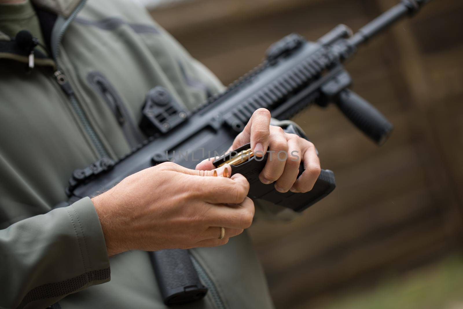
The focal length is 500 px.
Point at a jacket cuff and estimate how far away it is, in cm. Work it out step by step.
Pixel: (90, 240)
Opposite edges: (79, 200), (102, 282)
Apparent size = √((102 − 79)² + (282 − 200)²) = 85 px
Real size ≈ 10.2 cm
Distance from the camera = focal length × real size ÷ apparent size = 500 × 10.2 ÷ 85 = 60.0 cm
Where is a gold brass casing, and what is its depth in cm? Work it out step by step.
Pixel: (240, 158)
Opposite edges: (218, 166), (253, 152)
Apparent size = √((253 − 218)² + (166 − 152)²) = 38 px
Real size ≈ 4.6 cm
Distance from the camera = focal length × real size ÷ apparent size = 500 × 4.6 ÷ 38 = 60.5 cm
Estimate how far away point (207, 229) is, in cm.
59.6
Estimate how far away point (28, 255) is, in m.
0.58
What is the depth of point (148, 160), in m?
0.79
